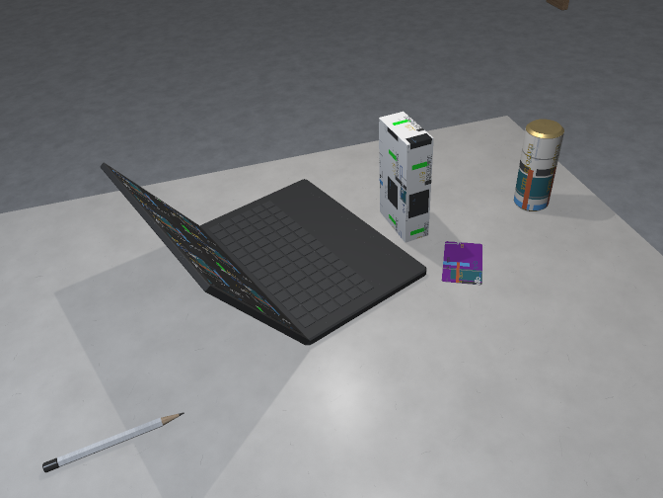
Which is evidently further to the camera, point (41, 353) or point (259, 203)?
point (259, 203)

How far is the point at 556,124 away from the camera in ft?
2.67

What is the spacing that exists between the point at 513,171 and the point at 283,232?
41.1 cm

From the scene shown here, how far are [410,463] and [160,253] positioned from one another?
489 mm

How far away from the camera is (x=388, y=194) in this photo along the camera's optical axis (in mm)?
850

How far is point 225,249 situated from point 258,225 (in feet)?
0.22

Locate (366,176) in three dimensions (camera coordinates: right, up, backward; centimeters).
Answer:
(6.0, 12.5, -98.7)

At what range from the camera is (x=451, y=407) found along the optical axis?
2.055 feet

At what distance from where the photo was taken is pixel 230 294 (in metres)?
0.59

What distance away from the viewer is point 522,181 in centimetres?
85.7

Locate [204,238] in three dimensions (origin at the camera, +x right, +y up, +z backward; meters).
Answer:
(-0.177, 0.015, -0.805)

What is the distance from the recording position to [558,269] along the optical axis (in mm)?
780

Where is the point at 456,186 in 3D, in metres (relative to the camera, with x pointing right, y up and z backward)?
(0.207, 0.104, -0.947)

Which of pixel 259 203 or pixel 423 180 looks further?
pixel 259 203

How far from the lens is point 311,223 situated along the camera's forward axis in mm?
876

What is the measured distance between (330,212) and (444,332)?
28.3cm

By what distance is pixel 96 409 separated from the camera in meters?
0.66

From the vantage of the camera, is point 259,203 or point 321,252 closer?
point 321,252

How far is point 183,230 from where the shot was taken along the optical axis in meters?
0.73

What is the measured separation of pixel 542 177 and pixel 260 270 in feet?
1.41

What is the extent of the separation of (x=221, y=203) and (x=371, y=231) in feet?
0.88
